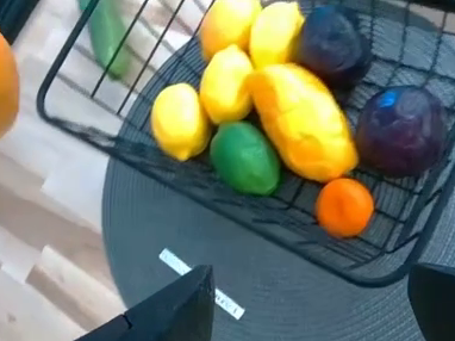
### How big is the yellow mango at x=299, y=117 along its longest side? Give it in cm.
11

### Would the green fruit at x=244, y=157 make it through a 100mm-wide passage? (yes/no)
yes

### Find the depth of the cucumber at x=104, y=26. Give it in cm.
42

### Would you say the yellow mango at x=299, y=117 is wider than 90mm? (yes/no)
no

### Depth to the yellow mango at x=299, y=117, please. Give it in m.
0.29

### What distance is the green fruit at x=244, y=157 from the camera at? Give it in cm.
31

